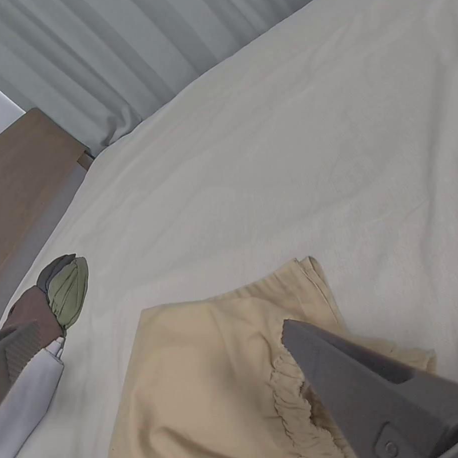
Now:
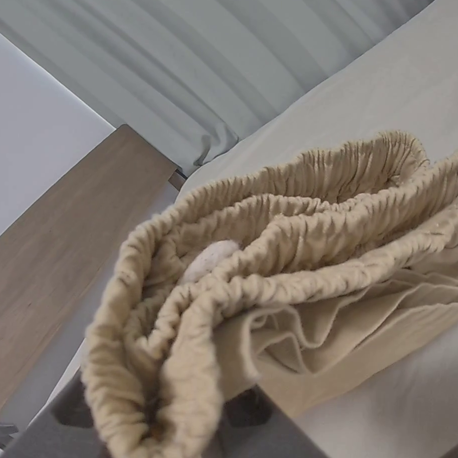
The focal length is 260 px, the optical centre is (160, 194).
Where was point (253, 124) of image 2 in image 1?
[153, 105]
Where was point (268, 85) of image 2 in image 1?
[167, 70]
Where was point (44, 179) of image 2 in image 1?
out of view
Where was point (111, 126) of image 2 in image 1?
[21, 109]
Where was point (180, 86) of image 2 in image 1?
[87, 70]
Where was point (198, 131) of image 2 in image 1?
[104, 113]
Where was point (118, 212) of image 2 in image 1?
[29, 190]
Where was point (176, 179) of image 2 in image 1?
[84, 159]
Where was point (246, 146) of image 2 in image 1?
[147, 124]
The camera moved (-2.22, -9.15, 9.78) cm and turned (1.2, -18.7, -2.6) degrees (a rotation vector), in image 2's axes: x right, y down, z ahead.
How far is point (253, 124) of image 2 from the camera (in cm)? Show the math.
Same point in image 1: (153, 105)
Lens distortion: too large to triangulate
Depth by eye ≈ 110.1 cm
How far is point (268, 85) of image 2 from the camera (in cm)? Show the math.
Same point in image 1: (167, 70)
Lens distortion: too large to triangulate
Depth by eye ≈ 94.5 cm
